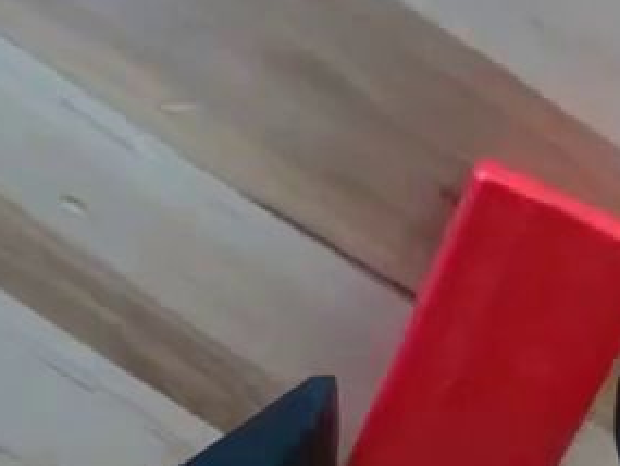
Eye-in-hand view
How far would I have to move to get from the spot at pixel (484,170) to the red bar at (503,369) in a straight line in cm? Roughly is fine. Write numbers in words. Three centimetres.
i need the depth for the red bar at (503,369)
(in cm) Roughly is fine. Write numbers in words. Ten centimetres.
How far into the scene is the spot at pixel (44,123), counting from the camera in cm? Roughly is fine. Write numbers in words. Fourteen centimetres.
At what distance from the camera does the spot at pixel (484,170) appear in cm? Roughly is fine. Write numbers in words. Ten centimetres.
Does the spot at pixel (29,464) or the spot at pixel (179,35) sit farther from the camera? The spot at pixel (29,464).
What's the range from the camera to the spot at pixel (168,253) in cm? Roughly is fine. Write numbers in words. Fourteen centimetres.
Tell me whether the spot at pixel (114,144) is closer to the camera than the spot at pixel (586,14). Nope.
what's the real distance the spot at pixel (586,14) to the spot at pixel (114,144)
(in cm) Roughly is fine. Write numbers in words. Nine centimetres.
